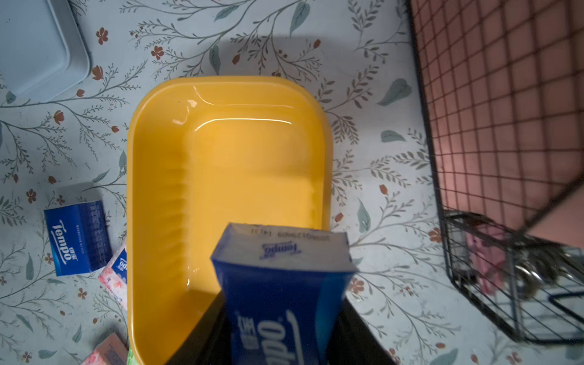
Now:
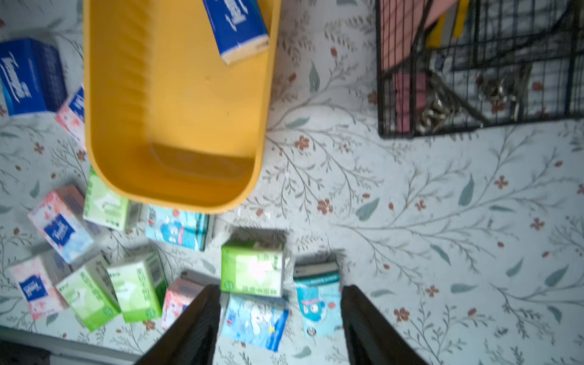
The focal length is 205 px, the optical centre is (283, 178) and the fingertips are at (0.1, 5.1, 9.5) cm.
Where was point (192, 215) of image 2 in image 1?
out of view
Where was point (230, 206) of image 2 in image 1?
out of view
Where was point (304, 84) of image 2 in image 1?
[353, 223]
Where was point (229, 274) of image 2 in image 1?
out of view
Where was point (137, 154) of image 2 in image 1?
[175, 310]
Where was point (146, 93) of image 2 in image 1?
[184, 242]
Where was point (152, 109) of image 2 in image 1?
[190, 256]
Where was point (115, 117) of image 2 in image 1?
[154, 291]
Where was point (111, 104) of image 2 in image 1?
[154, 278]
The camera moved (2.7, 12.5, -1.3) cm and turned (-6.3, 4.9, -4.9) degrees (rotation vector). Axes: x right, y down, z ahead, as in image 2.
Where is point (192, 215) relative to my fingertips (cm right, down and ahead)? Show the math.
Match in image 1: out of view, so can't triangulate
Depth ≈ 23.5 cm
Right of the camera ≈ -10.4 cm
Down from the camera ≈ 3.9 cm
From the fingertips = (right, down, depth) - fingertips = (-10.4, 3.9, 23.5) - (0.1, 5.1, 9.5) = (-10.5, -1.2, 14.0) cm
If I closed now, would that point be between the fingertips? no
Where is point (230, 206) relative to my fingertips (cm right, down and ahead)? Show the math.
Match in image 1: out of view, so can't triangulate
Depth ≈ 19.0 cm
Right of the camera ≈ -4.9 cm
Down from the camera ≈ 2.4 cm
From the fingertips = (right, down, depth) - fingertips = (-4.9, 2.4, 19.0) - (0.1, 5.1, 9.5) = (-5.0, -2.7, 9.5) cm
If I closed now, would that point be between the fingertips? no
